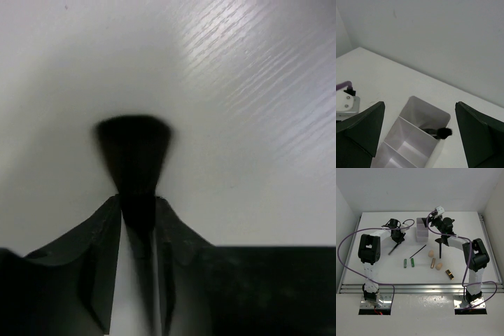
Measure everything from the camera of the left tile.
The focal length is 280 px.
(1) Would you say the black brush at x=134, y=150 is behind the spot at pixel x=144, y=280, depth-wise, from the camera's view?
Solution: No.
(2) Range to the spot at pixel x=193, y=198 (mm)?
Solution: Close to 150 mm.
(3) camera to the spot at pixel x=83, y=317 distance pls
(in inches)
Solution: 2.7 in or so.
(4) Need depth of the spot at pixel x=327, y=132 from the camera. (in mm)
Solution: The spot at pixel x=327, y=132 sits about 139 mm away.
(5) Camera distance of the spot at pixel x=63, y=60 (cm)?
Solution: The camera is 12.2 cm from the spot at pixel x=63, y=60.
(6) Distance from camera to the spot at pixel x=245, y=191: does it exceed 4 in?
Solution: Yes.
